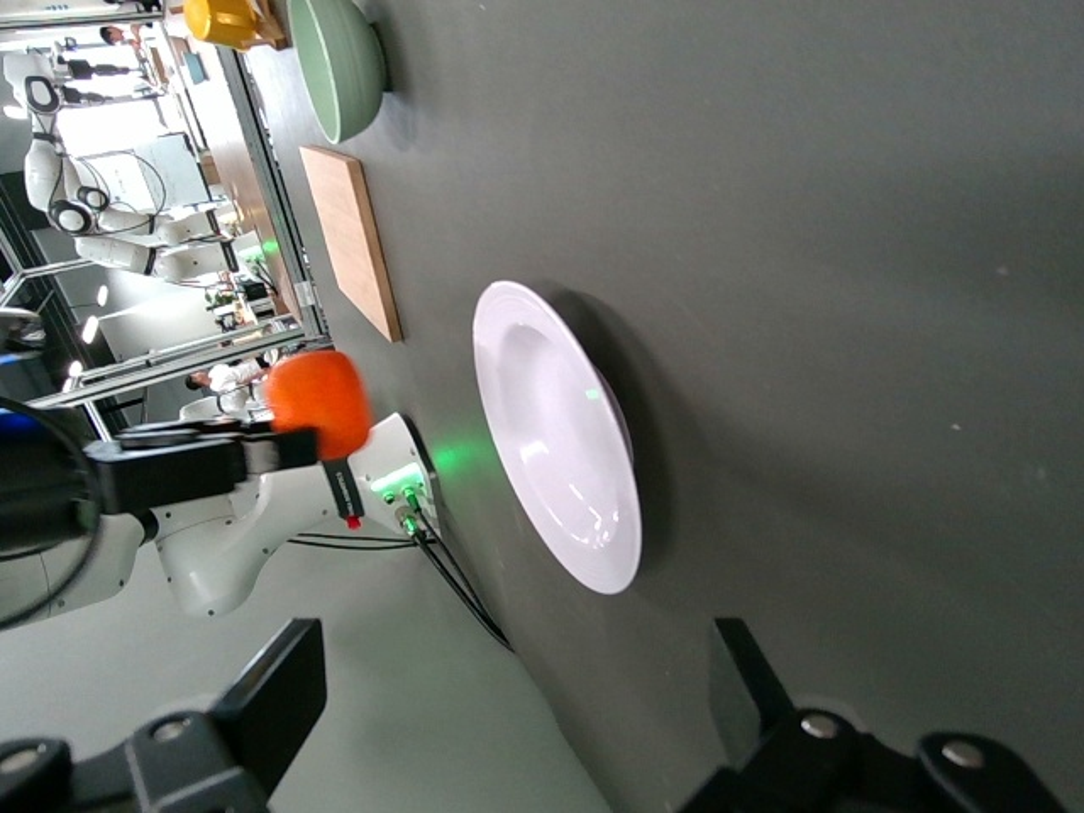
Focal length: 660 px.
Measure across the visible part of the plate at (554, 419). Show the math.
Physical span ≈ 20.8 cm
Edges: (509, 282), (613, 593)
Span in the image = √((613 − 509)² + (593 − 282)²) = 328 px
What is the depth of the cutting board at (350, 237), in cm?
89.4
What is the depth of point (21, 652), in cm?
99.6
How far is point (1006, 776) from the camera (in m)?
0.09
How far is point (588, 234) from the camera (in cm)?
37.0
